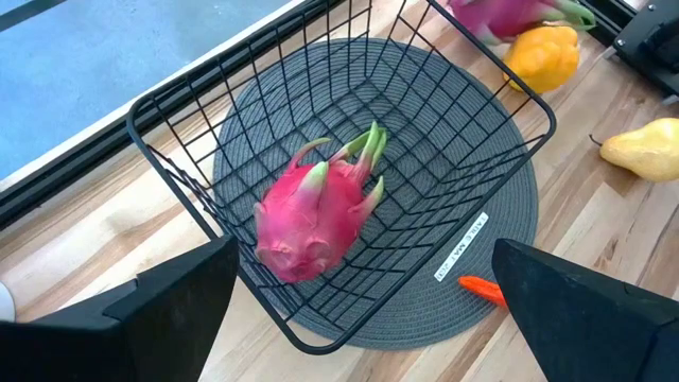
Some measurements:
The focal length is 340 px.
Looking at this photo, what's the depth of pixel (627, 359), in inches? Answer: Around 2.5 inches.
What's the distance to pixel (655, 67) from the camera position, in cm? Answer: Close to 48.0 centimeters.
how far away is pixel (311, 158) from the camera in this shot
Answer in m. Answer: That's 0.389 meters.
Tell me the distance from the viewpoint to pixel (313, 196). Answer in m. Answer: It's 0.275 meters away.
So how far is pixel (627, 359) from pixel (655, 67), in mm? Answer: I'd say 606 millimeters.
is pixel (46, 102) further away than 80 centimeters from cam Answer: yes
